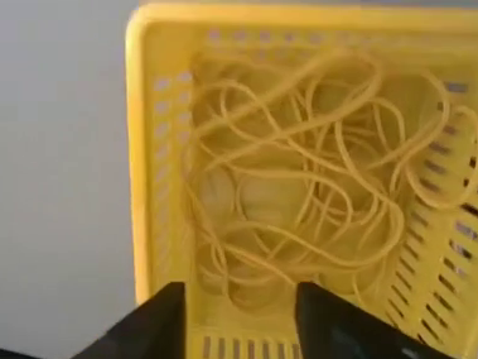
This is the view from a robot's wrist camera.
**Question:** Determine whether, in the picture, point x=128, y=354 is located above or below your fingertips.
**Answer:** Below.

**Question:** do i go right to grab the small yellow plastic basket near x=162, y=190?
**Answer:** No.

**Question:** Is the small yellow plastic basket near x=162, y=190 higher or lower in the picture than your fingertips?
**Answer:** Higher.

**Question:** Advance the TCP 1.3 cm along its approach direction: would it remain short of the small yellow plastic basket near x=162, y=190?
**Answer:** Yes.

